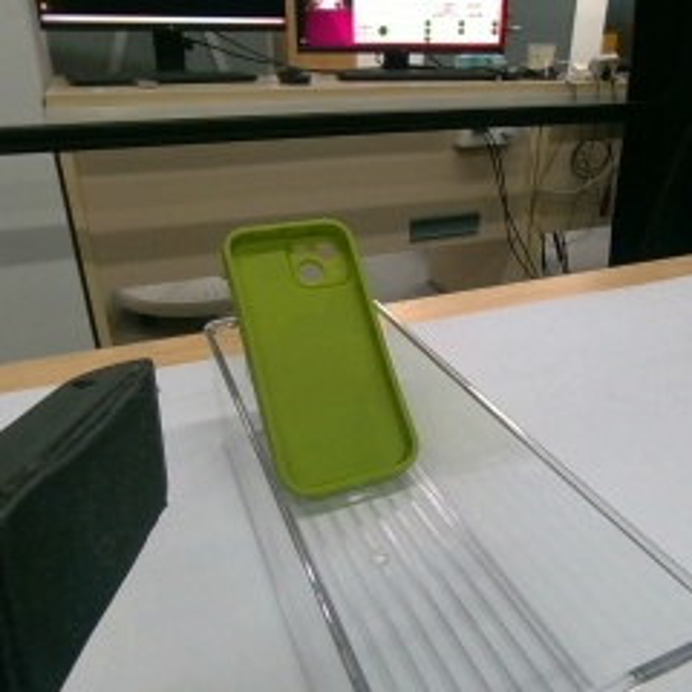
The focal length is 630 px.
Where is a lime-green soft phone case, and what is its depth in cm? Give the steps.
Location: (335, 416)
Edge pixels: (285, 226), (354, 485)
Size in the image = sqrt((354 - 285)**2 + (485 - 226)**2) = 268 px
Real size ~ 15.2 cm
Distance = focal length * real size / size in the image = 630 * 15.2 / 268 = 35.7 cm
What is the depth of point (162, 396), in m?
0.415
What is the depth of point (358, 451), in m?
0.328
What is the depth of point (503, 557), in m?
0.271
